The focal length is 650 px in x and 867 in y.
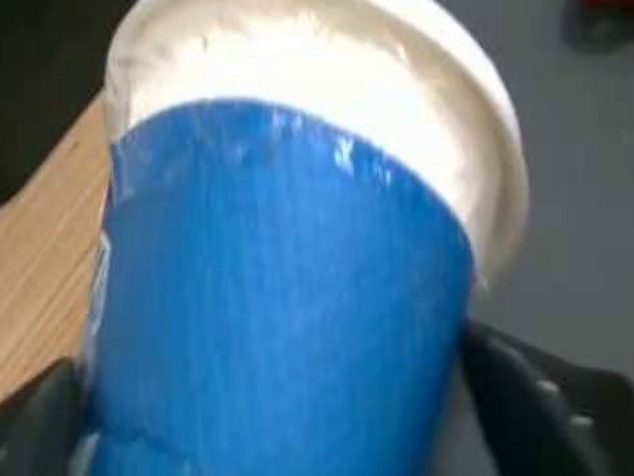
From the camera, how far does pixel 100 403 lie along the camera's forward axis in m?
0.11

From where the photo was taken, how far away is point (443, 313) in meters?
0.13

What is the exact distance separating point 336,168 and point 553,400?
0.149 ft

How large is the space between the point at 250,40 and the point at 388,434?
0.06 metres

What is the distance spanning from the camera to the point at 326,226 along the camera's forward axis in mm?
113

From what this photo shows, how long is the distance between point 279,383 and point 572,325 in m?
0.09

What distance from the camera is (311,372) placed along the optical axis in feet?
0.34

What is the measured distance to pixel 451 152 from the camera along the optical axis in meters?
0.13

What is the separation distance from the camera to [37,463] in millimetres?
98

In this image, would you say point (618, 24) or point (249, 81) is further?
point (618, 24)

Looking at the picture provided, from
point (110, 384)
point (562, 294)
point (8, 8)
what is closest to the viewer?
point (110, 384)

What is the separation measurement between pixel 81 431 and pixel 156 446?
24 mm

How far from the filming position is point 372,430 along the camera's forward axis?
107 mm

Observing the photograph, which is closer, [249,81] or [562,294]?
[249,81]

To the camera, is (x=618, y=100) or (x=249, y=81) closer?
(x=249, y=81)

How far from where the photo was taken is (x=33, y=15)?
0.28 meters

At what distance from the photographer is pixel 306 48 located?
121mm

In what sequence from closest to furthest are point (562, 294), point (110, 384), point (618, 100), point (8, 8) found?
1. point (110, 384)
2. point (562, 294)
3. point (618, 100)
4. point (8, 8)

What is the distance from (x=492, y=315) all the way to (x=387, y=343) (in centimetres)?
6.5

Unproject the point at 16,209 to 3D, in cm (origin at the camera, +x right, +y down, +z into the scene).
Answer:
(-14.2, -1.1, 29.3)

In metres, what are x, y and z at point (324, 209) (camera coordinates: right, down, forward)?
(0.001, -0.003, 0.114)

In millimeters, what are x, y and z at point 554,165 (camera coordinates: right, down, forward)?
(64, -14, 193)
